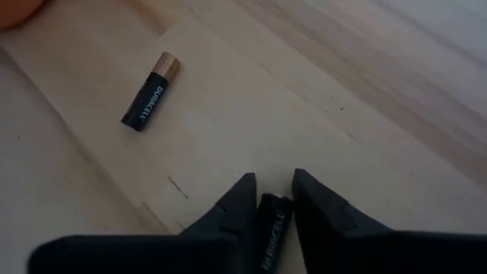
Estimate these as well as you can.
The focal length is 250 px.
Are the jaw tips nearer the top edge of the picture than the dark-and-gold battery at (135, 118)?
no

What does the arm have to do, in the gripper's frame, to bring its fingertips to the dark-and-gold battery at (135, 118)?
left: 6.3 centimeters, up: 2.3 centimeters, forward: 1.9 centimeters

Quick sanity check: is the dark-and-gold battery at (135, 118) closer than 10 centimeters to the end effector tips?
yes

